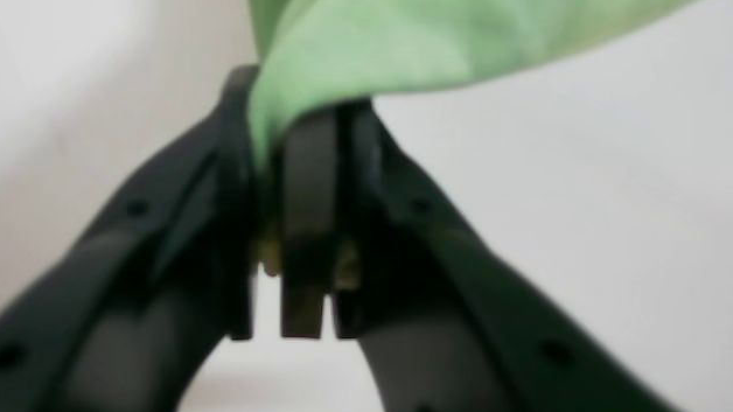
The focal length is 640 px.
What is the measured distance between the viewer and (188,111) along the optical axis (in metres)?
0.19

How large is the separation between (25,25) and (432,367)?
7.49 inches

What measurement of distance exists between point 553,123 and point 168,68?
11.4cm

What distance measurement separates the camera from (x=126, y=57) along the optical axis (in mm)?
194

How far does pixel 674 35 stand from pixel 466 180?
59 mm

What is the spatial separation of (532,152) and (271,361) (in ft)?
0.34

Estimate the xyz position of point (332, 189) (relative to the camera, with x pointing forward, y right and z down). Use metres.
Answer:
(0.091, -0.005, -0.002)

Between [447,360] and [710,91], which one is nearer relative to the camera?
[447,360]

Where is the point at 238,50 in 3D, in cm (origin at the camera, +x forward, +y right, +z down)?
(18.2, -3.8, -4.6)

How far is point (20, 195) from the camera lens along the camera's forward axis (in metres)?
0.22

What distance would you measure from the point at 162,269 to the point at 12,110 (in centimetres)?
17.0

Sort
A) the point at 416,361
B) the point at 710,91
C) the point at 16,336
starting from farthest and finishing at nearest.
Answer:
the point at 710,91
the point at 416,361
the point at 16,336

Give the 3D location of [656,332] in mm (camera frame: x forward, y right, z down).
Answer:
(168, 70, 30)

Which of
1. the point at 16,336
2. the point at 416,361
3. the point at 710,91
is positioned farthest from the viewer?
the point at 710,91

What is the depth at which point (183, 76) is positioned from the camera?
0.19 m

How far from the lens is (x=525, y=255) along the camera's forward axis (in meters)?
0.17

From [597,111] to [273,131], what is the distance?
0.308 ft

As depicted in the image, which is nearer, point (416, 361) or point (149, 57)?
point (416, 361)

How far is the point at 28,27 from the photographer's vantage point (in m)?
0.20

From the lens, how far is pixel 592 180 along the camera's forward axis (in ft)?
0.54

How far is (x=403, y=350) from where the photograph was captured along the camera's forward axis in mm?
89

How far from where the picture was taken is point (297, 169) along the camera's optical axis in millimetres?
91

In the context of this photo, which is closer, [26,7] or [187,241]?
[187,241]
